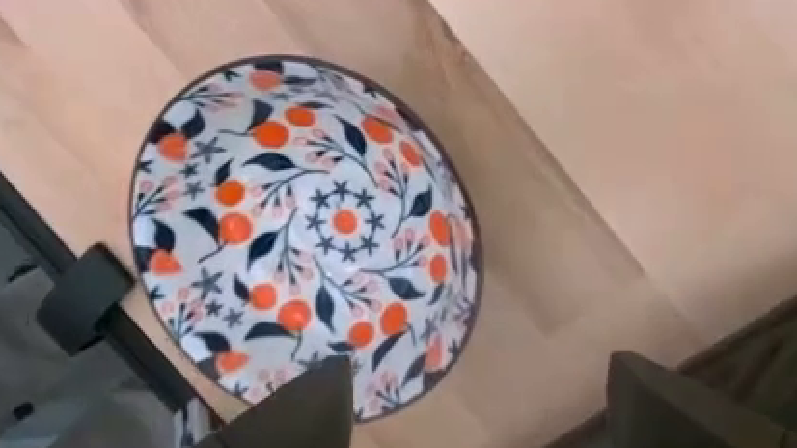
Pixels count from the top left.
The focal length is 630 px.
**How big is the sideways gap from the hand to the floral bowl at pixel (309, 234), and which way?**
The side-to-side move that centers the gripper on the floral bowl at pixel (309, 234) is 55 millimeters to the left.

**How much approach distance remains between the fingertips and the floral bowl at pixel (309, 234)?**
Depth-wise, along the approach, the floral bowl at pixel (309, 234) lies in front of the fingers by 136 millimeters.

